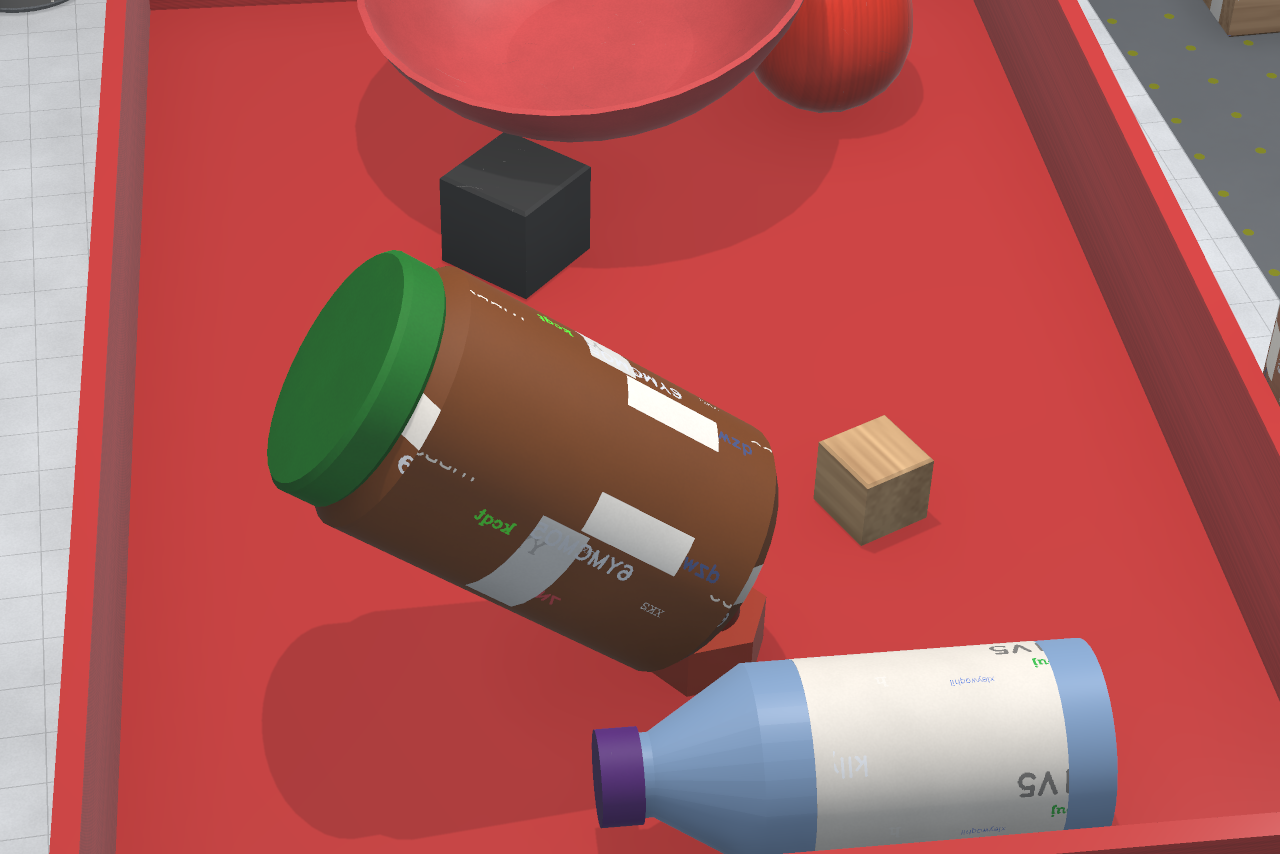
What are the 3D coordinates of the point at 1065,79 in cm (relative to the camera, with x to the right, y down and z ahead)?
(17.7, -14.4, 103.8)

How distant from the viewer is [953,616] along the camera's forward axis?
2.837 ft

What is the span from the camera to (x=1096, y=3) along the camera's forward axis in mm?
2355

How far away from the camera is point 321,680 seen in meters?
0.835

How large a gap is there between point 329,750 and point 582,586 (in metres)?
0.113

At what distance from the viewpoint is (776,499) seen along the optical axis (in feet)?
2.571

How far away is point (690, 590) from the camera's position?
0.766m

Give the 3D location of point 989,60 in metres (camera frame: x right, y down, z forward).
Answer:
(0.159, -0.167, 1.139)

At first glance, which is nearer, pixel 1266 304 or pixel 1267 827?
pixel 1267 827

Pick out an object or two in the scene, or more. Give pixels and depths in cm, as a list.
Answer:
- block (873, 480): 87.4 cm
- cube (515, 214): 97.0 cm

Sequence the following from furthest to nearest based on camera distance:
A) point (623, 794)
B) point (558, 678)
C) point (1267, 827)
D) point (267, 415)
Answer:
point (267, 415) > point (558, 678) > point (623, 794) > point (1267, 827)

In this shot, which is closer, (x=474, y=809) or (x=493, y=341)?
(x=493, y=341)

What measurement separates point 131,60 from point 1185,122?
1367 millimetres

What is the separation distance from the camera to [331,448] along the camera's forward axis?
2.375ft

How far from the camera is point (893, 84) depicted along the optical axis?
1.122 meters

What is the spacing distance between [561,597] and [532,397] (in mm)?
66

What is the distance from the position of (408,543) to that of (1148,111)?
1.656ft

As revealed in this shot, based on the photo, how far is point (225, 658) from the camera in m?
0.841
